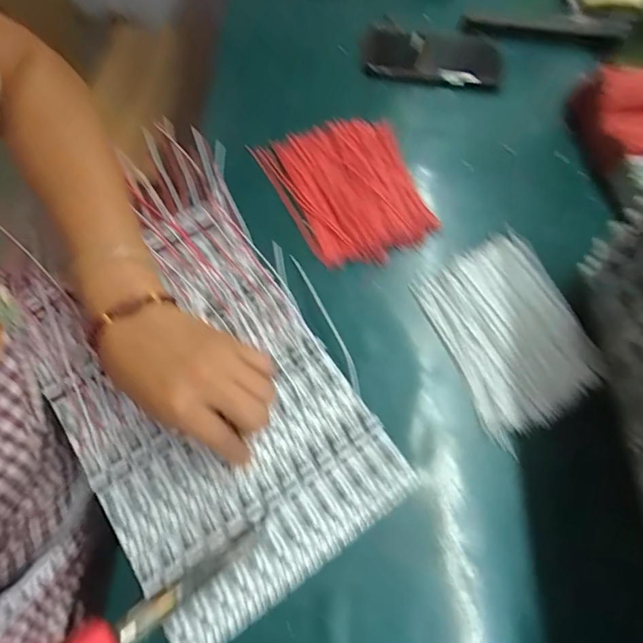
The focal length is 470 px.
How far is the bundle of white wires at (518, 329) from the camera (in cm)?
41.4
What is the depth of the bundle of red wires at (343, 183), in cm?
46.6
